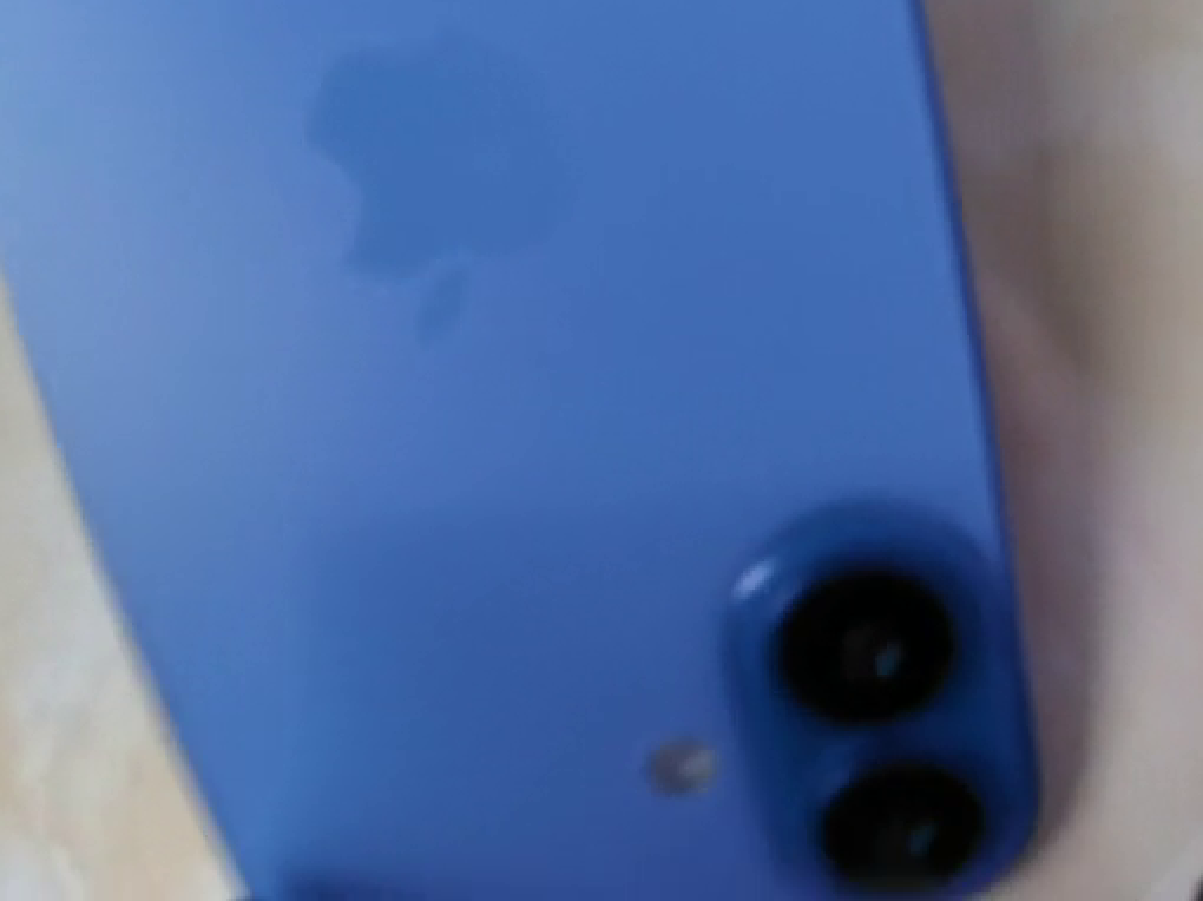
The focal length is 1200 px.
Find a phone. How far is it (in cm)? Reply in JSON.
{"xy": [465, 175], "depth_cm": 8.5}
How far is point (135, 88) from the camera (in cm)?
8.1
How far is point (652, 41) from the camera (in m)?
0.084
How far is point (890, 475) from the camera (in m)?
0.092
